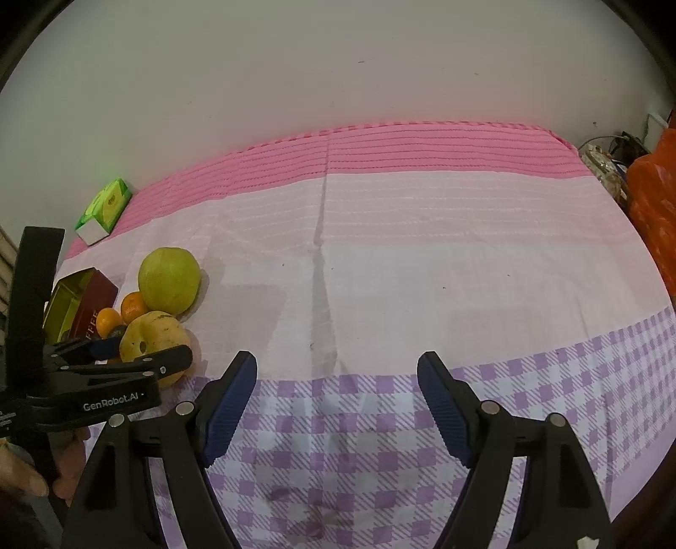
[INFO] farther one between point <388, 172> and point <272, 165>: point <272, 165>
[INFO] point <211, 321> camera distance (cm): 21.5
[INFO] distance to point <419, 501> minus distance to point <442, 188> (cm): -15.6
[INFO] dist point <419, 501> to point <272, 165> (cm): 41.6
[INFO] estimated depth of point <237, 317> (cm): 21.3
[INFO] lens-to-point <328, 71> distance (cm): 30.0
